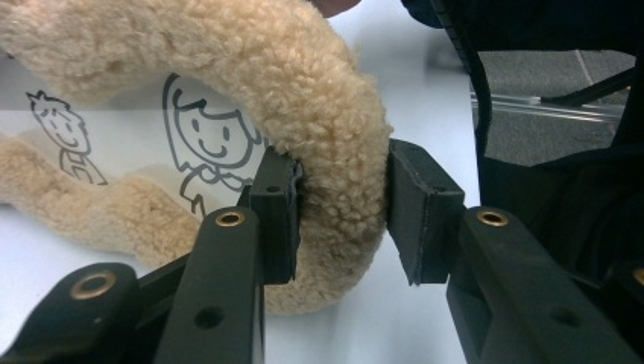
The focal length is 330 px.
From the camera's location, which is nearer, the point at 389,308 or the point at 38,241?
the point at 389,308

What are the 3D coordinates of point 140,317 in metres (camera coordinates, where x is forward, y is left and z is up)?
(0.064, 0.035, -0.026)

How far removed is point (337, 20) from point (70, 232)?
0.288 metres

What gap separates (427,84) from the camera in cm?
25.3

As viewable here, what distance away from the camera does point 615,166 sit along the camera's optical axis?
25.5 cm

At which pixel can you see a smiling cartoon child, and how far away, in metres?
[201,140], 0.110 metres

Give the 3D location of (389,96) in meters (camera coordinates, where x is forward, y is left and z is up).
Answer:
(0.246, -0.050, 0.064)

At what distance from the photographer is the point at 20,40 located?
0.091 meters

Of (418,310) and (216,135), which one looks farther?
(418,310)

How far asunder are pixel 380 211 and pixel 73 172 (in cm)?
14.7

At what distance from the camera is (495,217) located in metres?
0.076

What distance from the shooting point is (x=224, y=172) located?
11.6cm

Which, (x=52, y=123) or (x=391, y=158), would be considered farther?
(x=52, y=123)

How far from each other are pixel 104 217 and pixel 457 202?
0.144m

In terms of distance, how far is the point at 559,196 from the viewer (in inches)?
10.56

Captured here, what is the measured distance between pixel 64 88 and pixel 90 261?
0.107m

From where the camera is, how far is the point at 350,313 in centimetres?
14.8

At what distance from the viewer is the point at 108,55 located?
0.090 m
